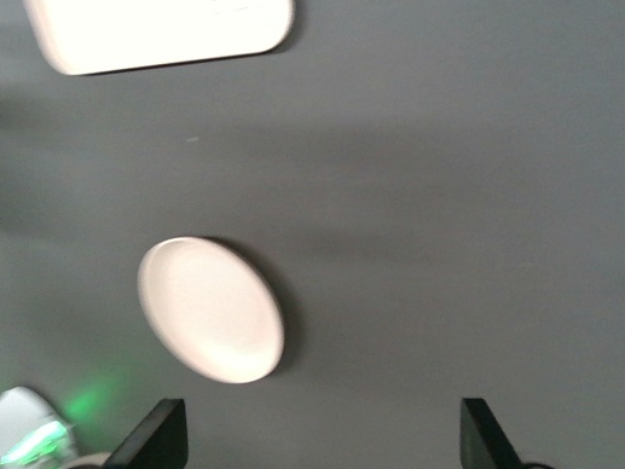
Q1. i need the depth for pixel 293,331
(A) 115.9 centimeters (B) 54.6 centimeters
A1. B

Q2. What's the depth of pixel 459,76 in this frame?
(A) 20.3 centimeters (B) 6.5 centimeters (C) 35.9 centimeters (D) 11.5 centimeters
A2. C

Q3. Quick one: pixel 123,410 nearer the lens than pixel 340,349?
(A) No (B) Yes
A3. A

